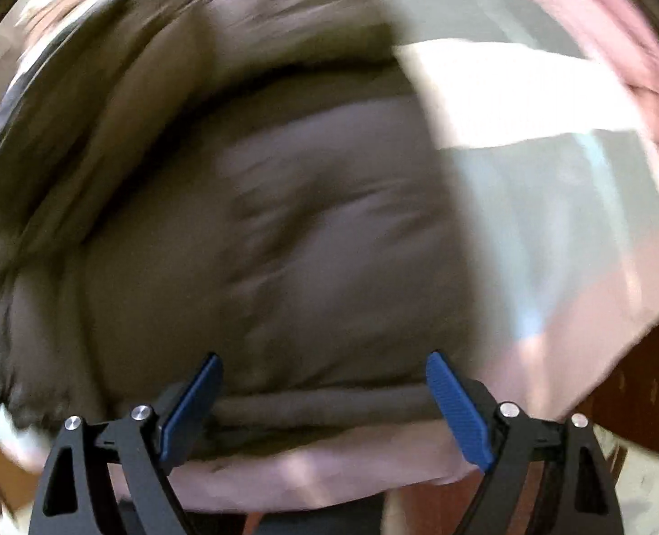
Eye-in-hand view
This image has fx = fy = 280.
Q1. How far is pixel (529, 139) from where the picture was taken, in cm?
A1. That's 19.4 centimeters.

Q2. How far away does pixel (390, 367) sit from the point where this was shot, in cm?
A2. 14.9 centimeters or so.

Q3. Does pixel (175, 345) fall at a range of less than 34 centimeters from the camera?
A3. Yes

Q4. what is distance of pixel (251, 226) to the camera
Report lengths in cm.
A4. That's 16.1 centimeters.

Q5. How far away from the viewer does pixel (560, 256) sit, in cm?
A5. Approximately 18.8 centimeters.

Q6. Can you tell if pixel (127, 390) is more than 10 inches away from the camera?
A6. No

